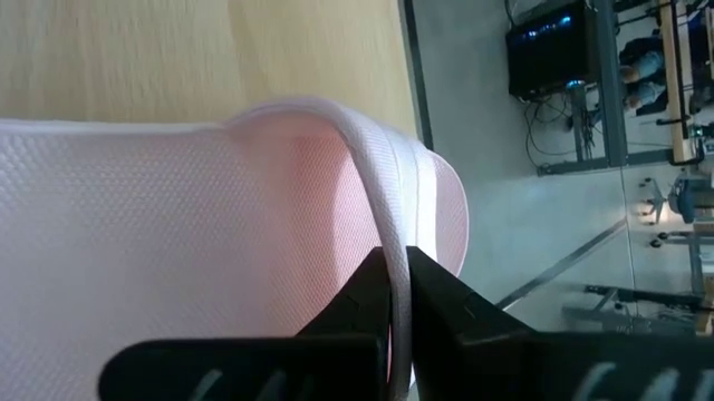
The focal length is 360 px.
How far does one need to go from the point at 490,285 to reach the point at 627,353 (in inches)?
89.69

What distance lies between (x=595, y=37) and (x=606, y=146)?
27.44 inches

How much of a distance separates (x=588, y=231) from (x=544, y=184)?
3.116ft

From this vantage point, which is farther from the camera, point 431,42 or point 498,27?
point 498,27

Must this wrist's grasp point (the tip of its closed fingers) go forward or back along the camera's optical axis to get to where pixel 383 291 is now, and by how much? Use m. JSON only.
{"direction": "back", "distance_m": 0.033}

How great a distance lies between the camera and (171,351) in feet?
0.113

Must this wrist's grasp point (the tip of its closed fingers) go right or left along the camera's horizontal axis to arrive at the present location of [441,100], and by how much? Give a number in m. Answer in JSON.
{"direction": "right", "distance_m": 0.397}

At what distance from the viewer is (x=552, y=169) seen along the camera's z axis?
106.60 inches

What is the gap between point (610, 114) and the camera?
2312 mm

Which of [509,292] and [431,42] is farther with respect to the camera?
[509,292]

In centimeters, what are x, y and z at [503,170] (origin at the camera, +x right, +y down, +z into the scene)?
(89.7, -19.6, 234.0)

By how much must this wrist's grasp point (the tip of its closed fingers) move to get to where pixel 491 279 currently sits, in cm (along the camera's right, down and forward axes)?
(74.3, 44.9, 204.7)

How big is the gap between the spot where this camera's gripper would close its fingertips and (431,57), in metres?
2.000

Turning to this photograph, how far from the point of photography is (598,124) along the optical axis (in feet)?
8.439

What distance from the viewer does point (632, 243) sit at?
13.617ft

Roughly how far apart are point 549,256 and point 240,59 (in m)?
2.876

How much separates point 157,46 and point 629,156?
2.916 meters

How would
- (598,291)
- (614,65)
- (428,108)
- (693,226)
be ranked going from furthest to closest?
(693,226), (598,291), (614,65), (428,108)

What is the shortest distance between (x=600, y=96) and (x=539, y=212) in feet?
2.838

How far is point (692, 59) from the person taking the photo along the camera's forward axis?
7.165 ft

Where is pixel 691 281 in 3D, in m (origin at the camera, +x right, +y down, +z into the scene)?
(3.905, 0.964, 4.286)

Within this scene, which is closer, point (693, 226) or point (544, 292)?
point (544, 292)

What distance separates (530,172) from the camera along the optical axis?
2590 mm

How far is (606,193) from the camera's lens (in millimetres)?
3720

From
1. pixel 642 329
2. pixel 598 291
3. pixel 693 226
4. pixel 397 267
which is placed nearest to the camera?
pixel 397 267

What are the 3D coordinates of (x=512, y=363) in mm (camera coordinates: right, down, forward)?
(17, 18, 41)

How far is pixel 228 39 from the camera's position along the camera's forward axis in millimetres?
293
